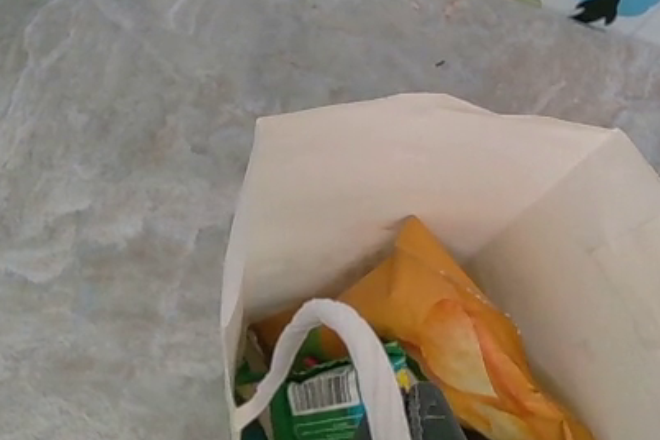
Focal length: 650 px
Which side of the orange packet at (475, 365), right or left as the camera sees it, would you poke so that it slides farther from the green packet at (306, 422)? left
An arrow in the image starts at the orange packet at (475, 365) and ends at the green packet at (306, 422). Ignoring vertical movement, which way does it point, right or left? left
